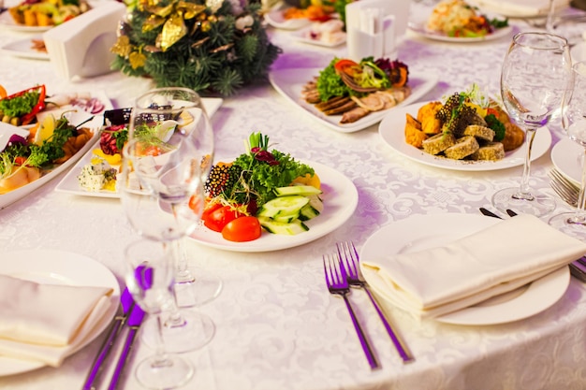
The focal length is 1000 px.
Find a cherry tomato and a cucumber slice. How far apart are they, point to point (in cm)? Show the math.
Cherry tomato: pixel (242, 229), depth ≈ 101.2 cm
Cucumber slice: pixel (283, 206), depth ≈ 103.6 cm
Offset in the image plane ≈ 4.7 cm
Depth offset = 103.6 − 101.2 = 2.4 cm
Straight-line distance = √(offset in the image plane² + depth offset²) = √(4.7² + 2.4²) = 5.3 cm
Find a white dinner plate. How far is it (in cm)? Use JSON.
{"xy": [450, 232], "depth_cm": 102.5}
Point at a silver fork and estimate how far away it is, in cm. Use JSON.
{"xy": [359, 282], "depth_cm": 95.6}
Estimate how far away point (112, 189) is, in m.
1.131
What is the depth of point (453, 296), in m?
0.891
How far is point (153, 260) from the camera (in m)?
0.831
